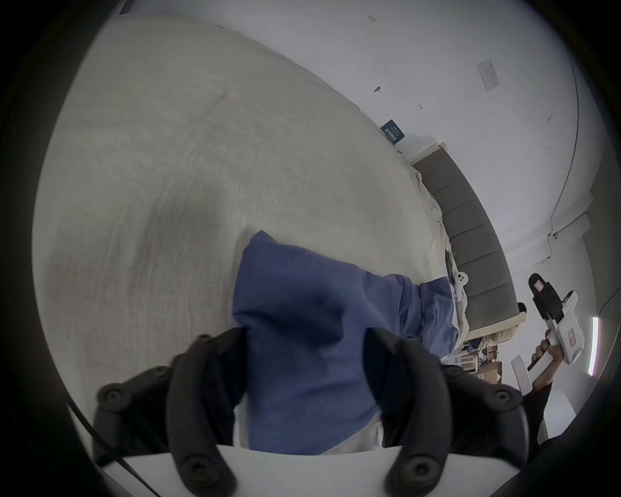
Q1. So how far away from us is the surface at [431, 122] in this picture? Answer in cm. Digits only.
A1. 85.4

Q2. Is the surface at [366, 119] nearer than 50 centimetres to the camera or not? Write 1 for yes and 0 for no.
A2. 0

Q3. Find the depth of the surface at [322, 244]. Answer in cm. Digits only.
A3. 17.7

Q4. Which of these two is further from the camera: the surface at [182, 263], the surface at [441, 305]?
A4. surface at [441, 305]

